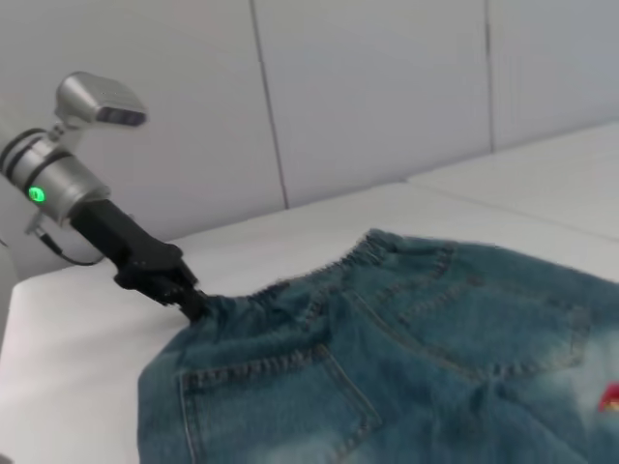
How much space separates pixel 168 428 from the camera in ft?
1.349

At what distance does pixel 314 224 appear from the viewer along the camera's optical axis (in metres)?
0.832

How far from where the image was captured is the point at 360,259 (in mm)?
625

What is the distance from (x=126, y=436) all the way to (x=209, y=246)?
411 mm

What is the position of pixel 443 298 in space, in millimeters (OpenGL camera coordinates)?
(114, -58, -523)

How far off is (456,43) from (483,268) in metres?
0.544

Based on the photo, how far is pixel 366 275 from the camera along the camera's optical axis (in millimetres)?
591

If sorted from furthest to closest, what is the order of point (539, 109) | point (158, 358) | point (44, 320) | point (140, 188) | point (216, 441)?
point (539, 109), point (140, 188), point (44, 320), point (158, 358), point (216, 441)

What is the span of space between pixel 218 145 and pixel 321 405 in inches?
21.62

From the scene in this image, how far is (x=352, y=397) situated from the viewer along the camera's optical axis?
0.413 m

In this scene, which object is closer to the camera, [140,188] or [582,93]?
[140,188]

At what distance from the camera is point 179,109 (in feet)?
2.751

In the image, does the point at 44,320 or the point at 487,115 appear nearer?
the point at 44,320

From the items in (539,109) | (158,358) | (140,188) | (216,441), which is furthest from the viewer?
(539,109)

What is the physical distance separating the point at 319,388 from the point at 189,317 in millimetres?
190

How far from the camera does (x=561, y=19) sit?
1023mm

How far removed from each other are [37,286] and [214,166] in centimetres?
29.3

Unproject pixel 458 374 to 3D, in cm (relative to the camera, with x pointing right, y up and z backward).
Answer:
(10.0, -9.9, -41.3)

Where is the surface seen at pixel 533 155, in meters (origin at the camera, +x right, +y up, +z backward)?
(0.368, 0.133, -1.000)

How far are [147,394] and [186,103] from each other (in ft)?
1.642

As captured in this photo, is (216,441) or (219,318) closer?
(216,441)

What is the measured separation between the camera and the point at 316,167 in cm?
94.3

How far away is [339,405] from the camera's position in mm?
408
